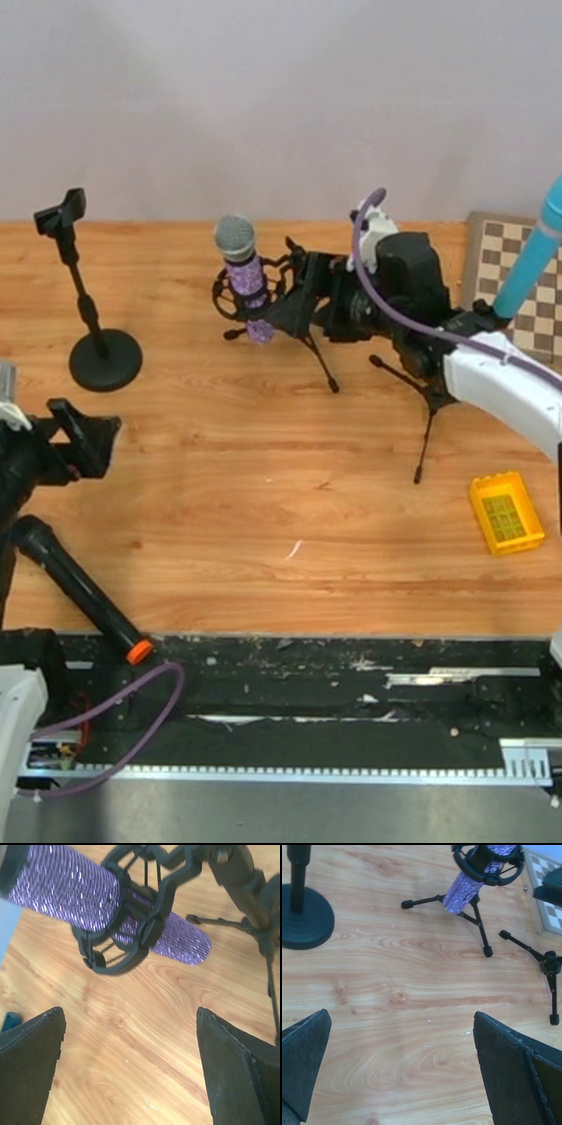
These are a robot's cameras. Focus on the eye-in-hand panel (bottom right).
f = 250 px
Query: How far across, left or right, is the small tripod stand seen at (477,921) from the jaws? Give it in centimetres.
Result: right: 14.2
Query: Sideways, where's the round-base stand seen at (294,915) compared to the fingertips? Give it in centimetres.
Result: left: 15.3
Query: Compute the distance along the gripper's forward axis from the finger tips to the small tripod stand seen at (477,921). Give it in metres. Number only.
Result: 0.317
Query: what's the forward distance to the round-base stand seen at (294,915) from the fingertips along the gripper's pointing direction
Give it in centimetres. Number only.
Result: 22.3
